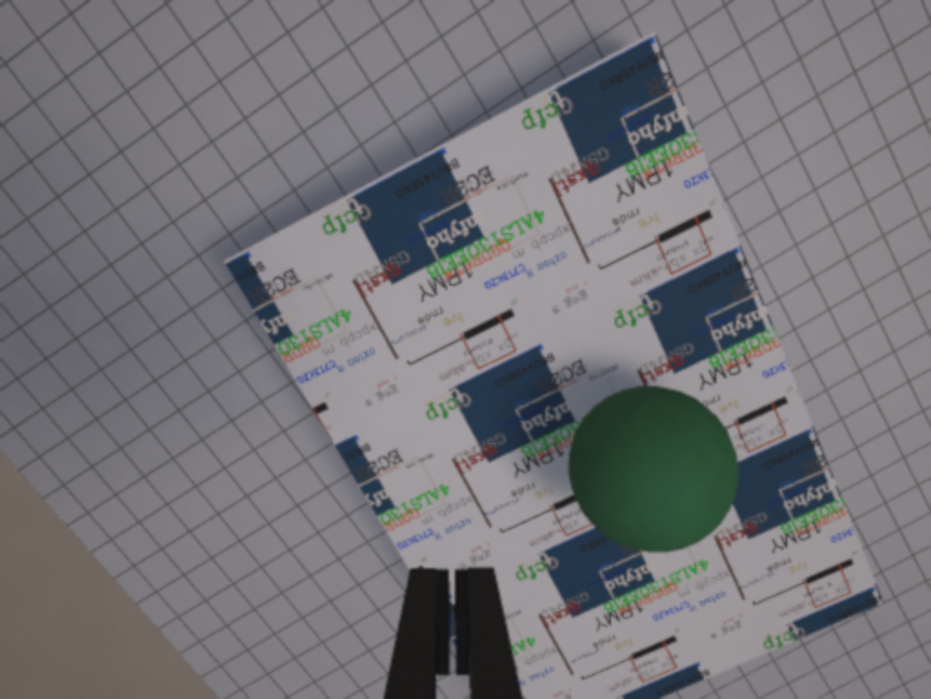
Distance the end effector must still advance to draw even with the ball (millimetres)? 65mm
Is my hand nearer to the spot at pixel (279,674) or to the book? The book
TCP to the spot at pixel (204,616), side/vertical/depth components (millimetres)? 104mm to the left / 108mm down / 140mm forward
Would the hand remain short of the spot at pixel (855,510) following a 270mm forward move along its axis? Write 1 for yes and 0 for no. 0
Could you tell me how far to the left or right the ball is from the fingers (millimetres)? 57mm to the right
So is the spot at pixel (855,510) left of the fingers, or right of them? Right
